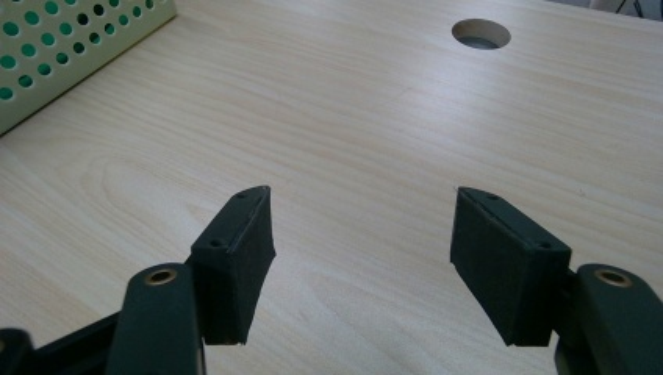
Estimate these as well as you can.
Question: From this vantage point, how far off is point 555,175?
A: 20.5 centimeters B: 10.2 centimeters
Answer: A

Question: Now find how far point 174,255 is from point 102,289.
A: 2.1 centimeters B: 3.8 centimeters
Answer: B

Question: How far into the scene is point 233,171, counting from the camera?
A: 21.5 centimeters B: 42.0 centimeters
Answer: A

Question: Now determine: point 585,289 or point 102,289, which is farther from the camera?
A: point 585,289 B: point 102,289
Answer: B

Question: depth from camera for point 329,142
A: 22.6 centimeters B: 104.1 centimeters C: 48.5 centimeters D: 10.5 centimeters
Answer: A

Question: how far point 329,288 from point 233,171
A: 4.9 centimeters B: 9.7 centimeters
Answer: B

